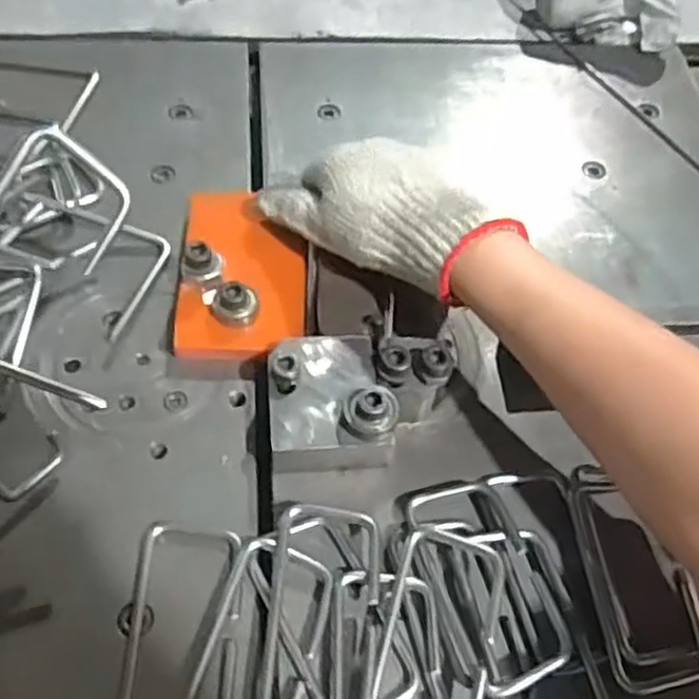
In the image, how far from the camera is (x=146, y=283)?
45.7cm

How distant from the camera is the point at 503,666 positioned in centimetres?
34.0

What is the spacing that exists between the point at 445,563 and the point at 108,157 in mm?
356

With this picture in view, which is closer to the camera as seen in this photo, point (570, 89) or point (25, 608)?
point (25, 608)

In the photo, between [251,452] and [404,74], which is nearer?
[251,452]

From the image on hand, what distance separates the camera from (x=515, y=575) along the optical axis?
14.45 inches

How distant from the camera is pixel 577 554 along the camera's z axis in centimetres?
37.0

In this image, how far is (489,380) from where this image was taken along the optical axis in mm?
434

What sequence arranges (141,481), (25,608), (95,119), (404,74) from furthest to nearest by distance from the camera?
(404,74), (95,119), (141,481), (25,608)

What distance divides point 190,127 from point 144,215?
9.5cm

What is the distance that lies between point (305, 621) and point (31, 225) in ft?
0.973

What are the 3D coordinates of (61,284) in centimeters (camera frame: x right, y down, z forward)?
(-17.8, -4.0, 45.4)

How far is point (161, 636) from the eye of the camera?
0.343 meters

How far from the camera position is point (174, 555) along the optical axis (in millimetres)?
364

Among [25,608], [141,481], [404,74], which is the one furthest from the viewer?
[404,74]

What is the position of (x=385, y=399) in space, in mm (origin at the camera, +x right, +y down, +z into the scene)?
(18, 26, 371)

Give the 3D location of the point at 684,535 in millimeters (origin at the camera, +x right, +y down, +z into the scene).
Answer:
(144, 80, 307)

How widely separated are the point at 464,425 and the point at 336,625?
0.450 feet

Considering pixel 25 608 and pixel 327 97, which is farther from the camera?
pixel 327 97

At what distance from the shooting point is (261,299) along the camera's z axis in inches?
17.45

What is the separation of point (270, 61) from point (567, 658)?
480mm

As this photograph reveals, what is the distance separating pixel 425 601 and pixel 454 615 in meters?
0.016

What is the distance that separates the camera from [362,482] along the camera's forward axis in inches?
15.56
